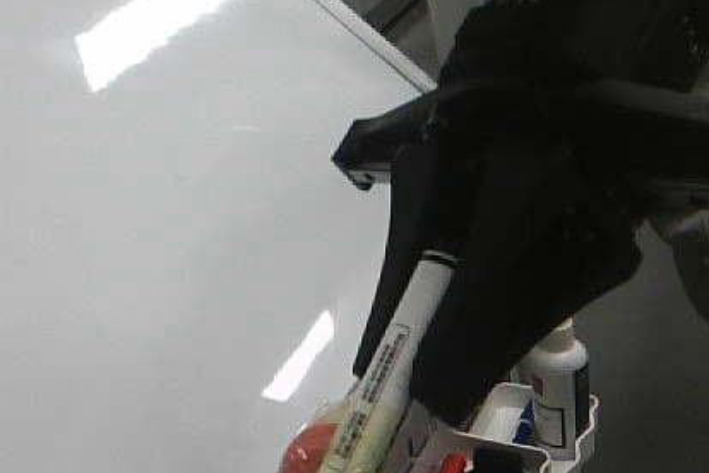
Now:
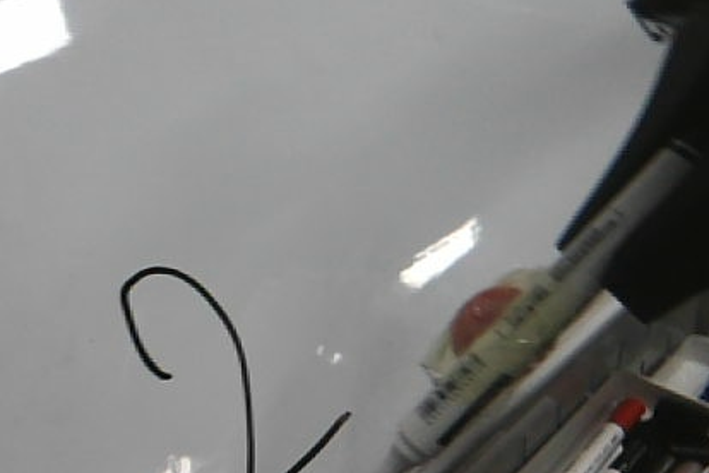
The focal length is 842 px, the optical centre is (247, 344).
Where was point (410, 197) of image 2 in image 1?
[186, 328]
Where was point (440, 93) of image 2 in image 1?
[196, 231]
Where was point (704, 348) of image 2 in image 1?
[510, 394]
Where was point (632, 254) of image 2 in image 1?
moved
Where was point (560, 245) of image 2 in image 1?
moved
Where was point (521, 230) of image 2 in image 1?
[294, 334]
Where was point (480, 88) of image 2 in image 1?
[231, 220]
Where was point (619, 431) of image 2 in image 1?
out of view
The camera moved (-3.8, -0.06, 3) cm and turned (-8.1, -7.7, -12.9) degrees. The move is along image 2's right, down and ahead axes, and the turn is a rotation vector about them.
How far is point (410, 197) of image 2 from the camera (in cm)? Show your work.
Same point in image 1: (186, 328)
Lens distortion: small
Corrected for the turn = (186, 328) rotated by (8.1, 7.7, 12.9) degrees = (317, 208)
Shift in x = 317 − 410 = -93 px
Pixels from centre = 317 − 247 = 70 px
Depth = (focal length × move right − pixels from centre × move ahead) ÷ shift = (842 × (-3.8) − 70 × 3) ÷ (-93) = (-3199.6 − 210) ÷ (-93) = -3409.6 ÷ (-93) = 36.7 cm
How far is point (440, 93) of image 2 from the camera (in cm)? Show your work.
Same point in image 1: (196, 231)
Lens distortion: small
Corrected for the turn = (196, 231) rotated by (8.1, 7.7, 12.9) degrees = (350, 111)
Shift in x = 350 − 440 = -90 px
Pixels from centre = 350 − 247 = 103 px
Depth = (focal length × move right − pixels from centre × move ahead) ÷ shift = (842 × (-3.8) − 103 × 3) ÷ (-90) = (-3199.6 − 309) ÷ (-90) = -3508.6 ÷ (-90) = 39.0 cm
